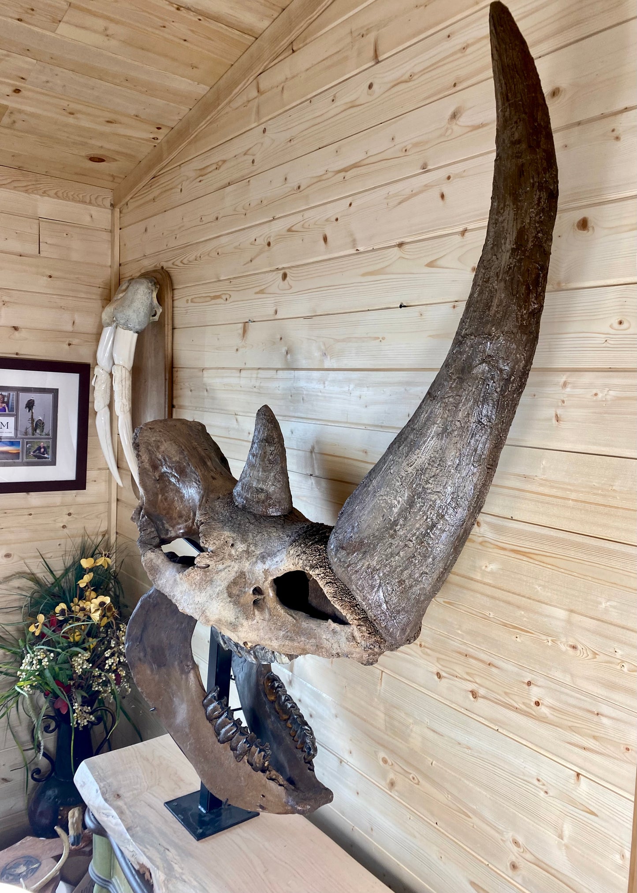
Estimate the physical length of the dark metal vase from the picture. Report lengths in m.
0.38
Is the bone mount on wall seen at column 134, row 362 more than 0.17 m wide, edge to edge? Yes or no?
yes
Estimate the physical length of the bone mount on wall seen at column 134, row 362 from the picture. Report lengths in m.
0.64
